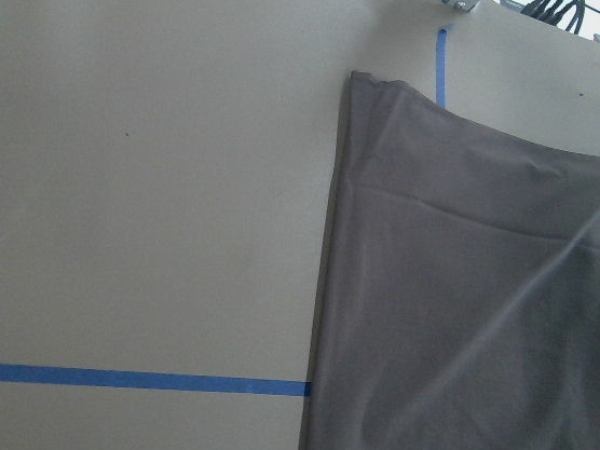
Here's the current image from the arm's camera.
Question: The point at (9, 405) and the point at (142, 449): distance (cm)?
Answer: 8.2 centimetres

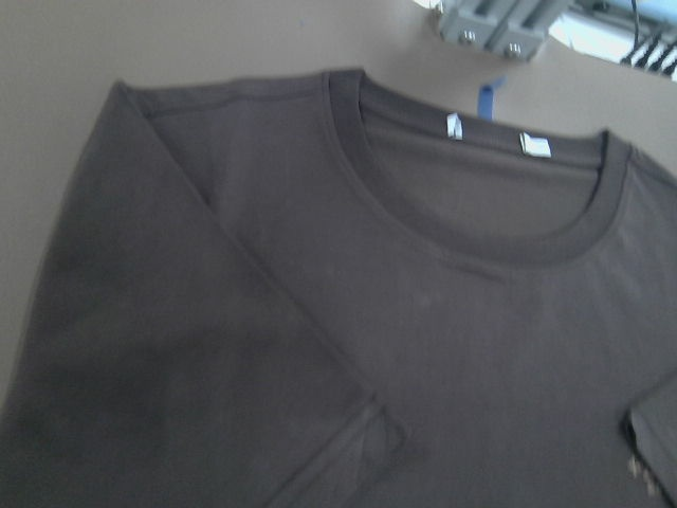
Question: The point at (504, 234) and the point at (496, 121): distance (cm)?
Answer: 7.8 centimetres

